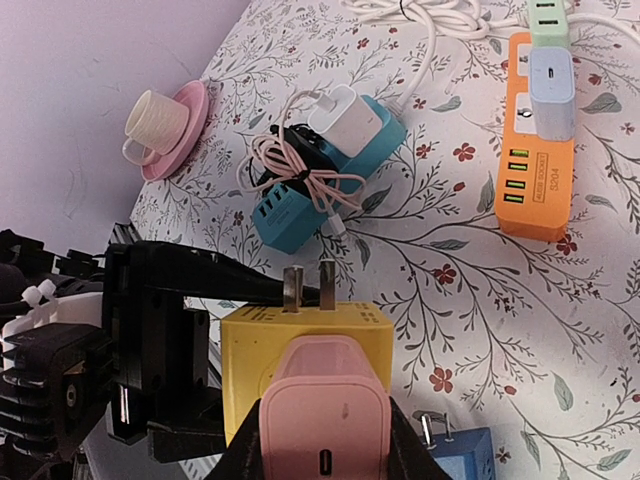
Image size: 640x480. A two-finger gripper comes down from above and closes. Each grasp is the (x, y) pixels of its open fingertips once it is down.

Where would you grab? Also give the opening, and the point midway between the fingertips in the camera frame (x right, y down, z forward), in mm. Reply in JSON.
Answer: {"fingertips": [[500, 106], [609, 113]], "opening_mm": 73, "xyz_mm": [144, -80, 166]}

